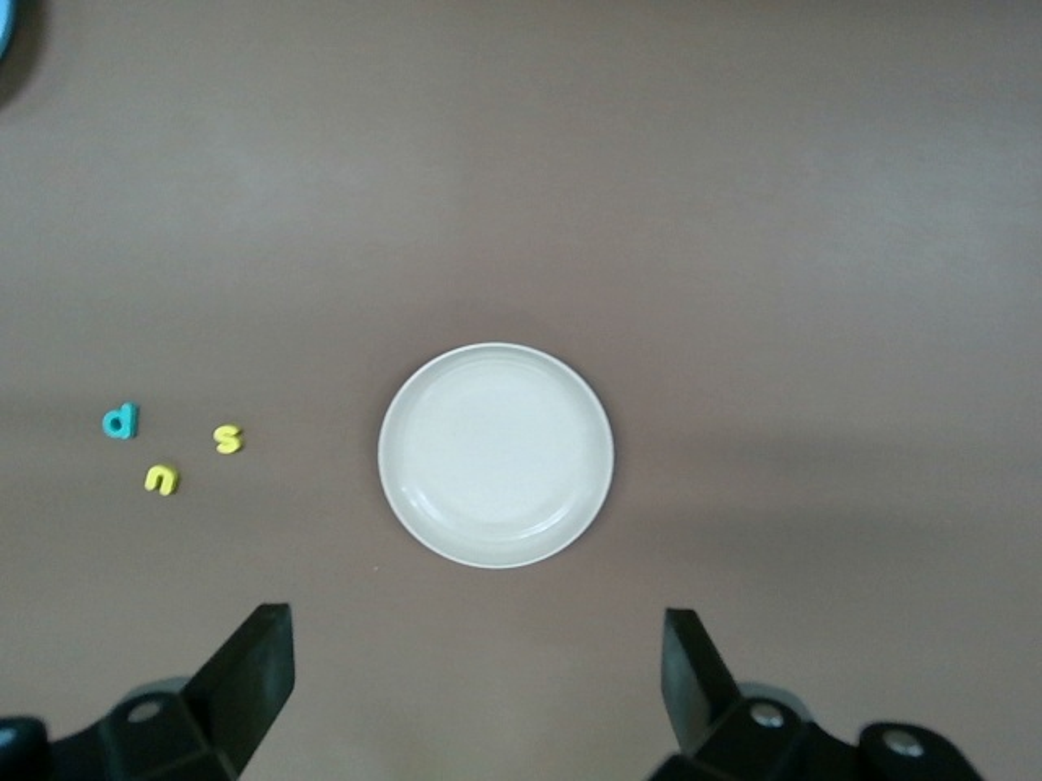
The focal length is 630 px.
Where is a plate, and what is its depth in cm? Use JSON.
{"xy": [497, 451], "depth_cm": 55.2}
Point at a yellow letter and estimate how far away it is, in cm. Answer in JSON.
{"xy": [160, 479], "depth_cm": 56.3}
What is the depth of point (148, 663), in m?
0.600
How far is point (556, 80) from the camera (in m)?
0.507
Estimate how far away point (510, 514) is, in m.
0.561
